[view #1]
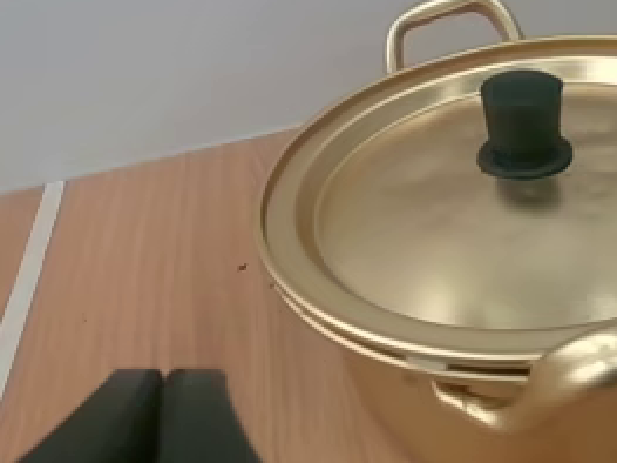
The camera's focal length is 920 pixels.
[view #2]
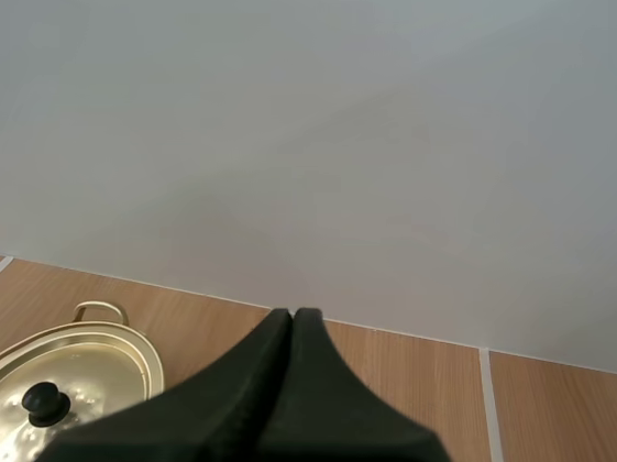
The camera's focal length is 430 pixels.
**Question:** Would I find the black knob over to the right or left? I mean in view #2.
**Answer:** left

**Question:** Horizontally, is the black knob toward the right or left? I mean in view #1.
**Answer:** right

